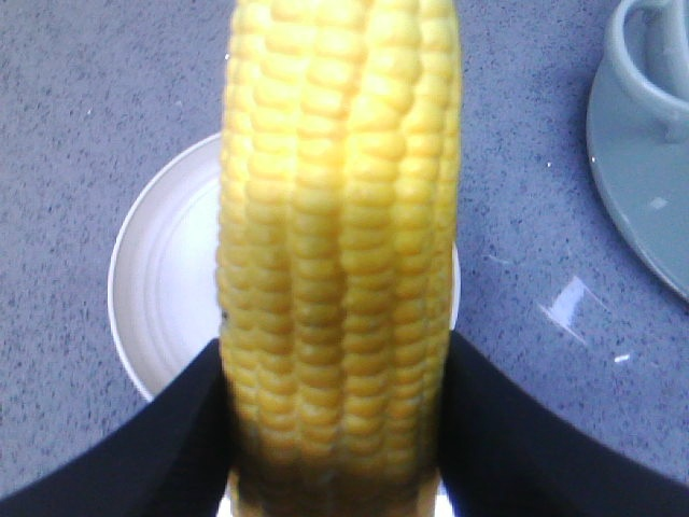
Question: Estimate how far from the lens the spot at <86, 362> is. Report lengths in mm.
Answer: approximately 302 mm

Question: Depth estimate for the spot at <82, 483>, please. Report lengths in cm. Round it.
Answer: approximately 6 cm

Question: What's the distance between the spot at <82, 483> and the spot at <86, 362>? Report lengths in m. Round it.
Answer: approximately 0.27 m

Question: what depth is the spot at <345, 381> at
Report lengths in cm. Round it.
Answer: approximately 9 cm

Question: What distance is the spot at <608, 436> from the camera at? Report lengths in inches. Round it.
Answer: approximately 11 in

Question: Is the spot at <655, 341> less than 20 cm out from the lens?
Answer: no

